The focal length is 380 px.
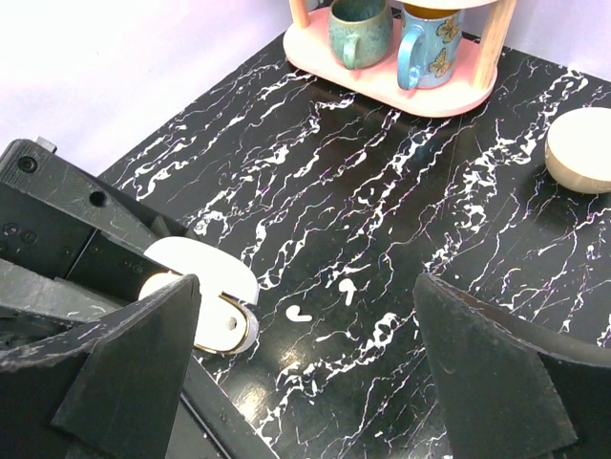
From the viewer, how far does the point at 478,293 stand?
44.2 centimetres

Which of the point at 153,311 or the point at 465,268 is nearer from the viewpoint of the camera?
the point at 153,311

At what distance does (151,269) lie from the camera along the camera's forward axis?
0.732 feet

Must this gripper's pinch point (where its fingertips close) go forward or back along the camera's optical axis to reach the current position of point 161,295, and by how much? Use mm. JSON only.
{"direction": "back", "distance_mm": 30}

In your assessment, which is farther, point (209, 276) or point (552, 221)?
point (552, 221)

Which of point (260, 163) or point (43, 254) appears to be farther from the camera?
point (260, 163)

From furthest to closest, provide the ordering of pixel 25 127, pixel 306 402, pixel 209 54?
pixel 209 54
pixel 25 127
pixel 306 402

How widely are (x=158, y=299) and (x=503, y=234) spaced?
462 millimetres

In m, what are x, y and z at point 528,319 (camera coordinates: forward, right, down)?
(0.418, 0.247, 0.097)

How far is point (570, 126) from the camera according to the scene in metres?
0.462

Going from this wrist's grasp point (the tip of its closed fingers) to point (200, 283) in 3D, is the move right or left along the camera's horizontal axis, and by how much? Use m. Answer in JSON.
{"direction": "left", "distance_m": 0.045}

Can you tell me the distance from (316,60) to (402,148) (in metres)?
0.235

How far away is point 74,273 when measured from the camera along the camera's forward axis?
198 mm

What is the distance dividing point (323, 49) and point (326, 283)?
435 mm

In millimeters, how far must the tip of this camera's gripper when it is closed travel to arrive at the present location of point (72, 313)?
109

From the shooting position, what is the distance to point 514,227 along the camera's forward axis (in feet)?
1.558

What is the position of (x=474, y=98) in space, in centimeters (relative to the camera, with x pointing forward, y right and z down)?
(55.4, 24.6, -20.1)

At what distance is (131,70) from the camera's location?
0.635 metres

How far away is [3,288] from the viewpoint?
16.4 cm

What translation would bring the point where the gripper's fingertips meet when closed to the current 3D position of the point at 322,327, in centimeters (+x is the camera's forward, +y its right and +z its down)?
(30.4, 1.7, 9.4)

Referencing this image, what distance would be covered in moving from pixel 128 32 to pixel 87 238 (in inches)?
21.51

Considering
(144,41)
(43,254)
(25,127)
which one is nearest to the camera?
(43,254)

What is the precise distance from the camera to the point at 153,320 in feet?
0.345

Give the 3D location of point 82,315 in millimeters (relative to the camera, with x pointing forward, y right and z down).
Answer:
(168, -103, 37)

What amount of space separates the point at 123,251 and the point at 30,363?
0.158 metres

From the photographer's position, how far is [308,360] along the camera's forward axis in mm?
437

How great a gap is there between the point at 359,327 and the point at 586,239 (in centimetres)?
29.8
